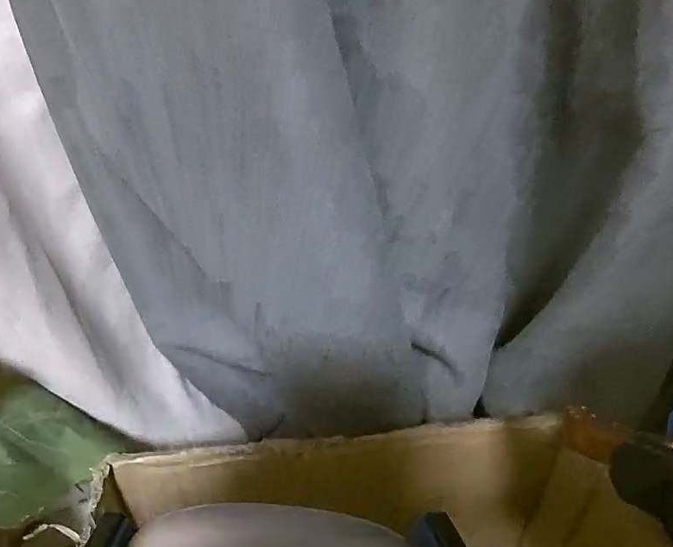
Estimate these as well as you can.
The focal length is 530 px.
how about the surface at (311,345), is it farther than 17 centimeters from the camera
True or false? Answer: True.
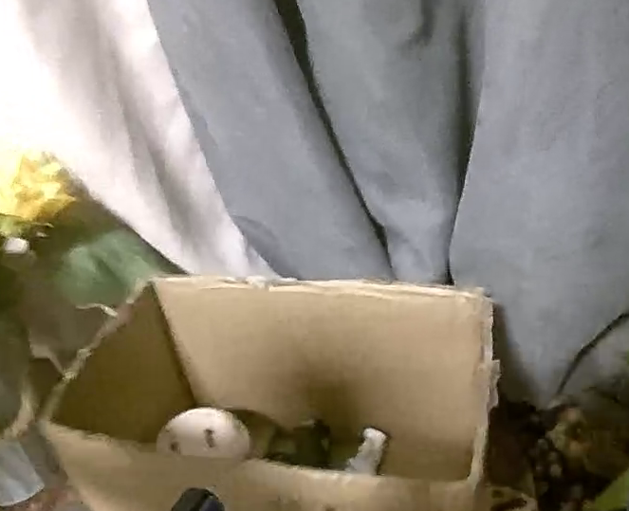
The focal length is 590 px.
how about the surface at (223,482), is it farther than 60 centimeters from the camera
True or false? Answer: False.
